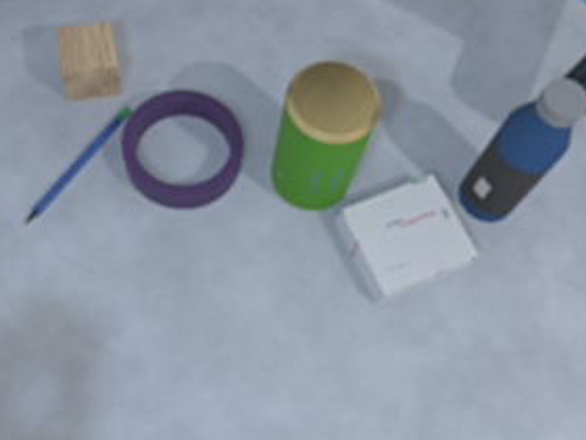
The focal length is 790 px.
Between pixel 486,55 and the pen at pixel 78,163, the more distant from the lens is pixel 486,55.
Taking depth into account, the box at pixel 405,238 and the pen at pixel 78,163 are 264 mm apart.
The box at pixel 405,238 sits 606 mm from the camera.
Relative to the camera, pixel 9,82 sits at a depth of 651 mm.
The camera is separated from pixel 457,234 by 613 mm.
Pixel 345,124 appears at a camera distance of 529 mm.
The picture puts pixel 395,182 at a depth of 655 mm.
Pixel 474,257 sits 608 mm from the camera.
